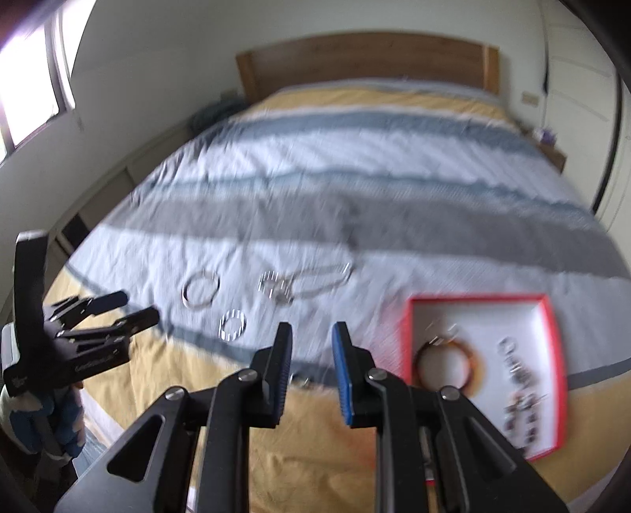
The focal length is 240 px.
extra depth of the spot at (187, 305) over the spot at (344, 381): 10 inches
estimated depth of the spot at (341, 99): 41 inches
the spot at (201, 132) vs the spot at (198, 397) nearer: The spot at (198, 397)
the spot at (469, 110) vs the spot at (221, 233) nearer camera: The spot at (221, 233)
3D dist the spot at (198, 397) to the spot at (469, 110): 55 inches
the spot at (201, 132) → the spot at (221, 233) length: 62 inches
